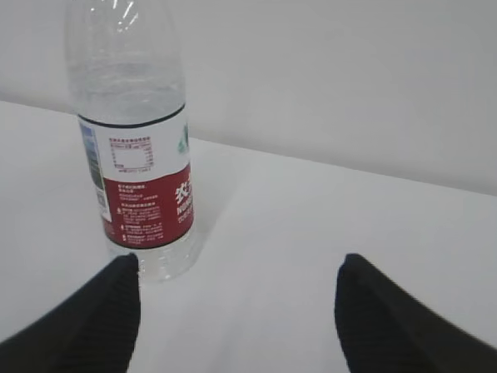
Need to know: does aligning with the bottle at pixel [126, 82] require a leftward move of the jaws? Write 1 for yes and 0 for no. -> 1
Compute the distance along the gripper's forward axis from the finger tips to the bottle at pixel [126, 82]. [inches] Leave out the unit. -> 4.5
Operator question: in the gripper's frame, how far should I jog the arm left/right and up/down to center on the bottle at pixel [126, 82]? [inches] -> left: 2.1 / up: 1.3
